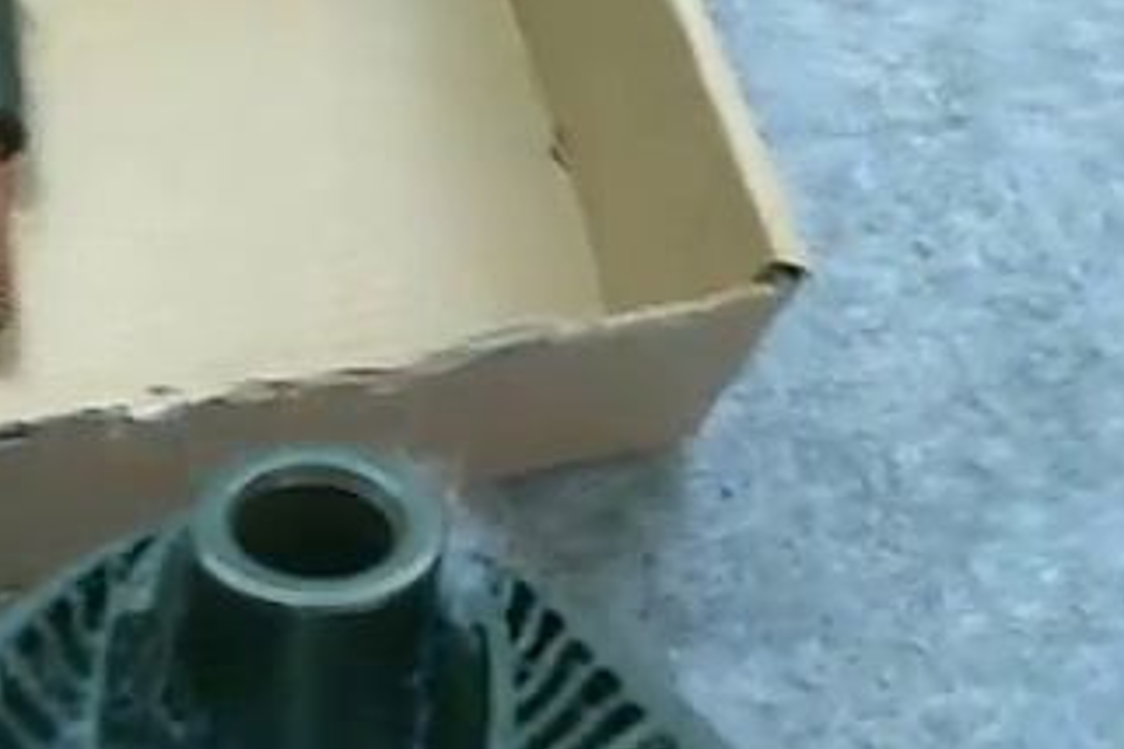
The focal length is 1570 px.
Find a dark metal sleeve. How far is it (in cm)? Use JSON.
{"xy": [313, 551], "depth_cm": 12.2}
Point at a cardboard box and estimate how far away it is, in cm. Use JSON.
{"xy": [400, 166], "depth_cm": 25.3}
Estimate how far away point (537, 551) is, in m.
0.224
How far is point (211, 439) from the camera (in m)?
0.185
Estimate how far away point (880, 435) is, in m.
0.241
